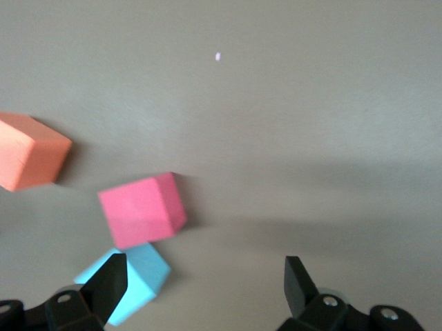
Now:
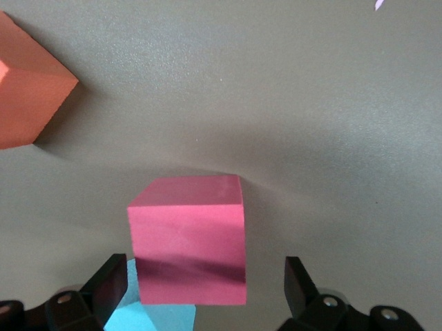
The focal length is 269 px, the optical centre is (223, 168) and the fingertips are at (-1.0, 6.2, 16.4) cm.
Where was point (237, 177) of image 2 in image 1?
[169, 171]
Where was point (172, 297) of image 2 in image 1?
[132, 236]
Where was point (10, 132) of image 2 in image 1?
[35, 177]
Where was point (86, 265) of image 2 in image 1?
[91, 251]
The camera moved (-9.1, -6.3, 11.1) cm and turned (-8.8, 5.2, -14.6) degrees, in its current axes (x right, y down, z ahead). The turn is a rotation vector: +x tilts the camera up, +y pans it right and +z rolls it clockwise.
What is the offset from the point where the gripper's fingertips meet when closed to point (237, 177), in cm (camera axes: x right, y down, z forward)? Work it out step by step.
In image 1: (169, 171)
Lens distortion: small
Corrected for the turn = (169, 171) rotated by (8.8, -5.2, 14.6) degrees = (149, 112)
Parallax in x = 149 - 237 = -88 px
Pixels from centre = 149 - 223 = -74 px
Depth = (focal length * move right - pixels from centre * move ahead) / parallax = (269 * (-9.1) - (-74) * 11.1) / (-88) = (-2447.9 - (-821.4)) / (-88) = -1626.5 / (-88) = 18.5 cm
Right of the camera = (x - centre x) * depth / focal length = (237 - 223) * 18.5 / 269 = 1.0 cm
Down from the camera = (y - centre y) * depth / focal length = (177 - 168) * 18.5 / 269 = 0.6 cm
Offset = (right, down, depth) - fingertips = (1.0, 0.6, 18.5) - (-1.0, 6.2, 16.4) = (2.0, -5.6, 2.1) cm
If I closed now, would that point be between the fingertips? no
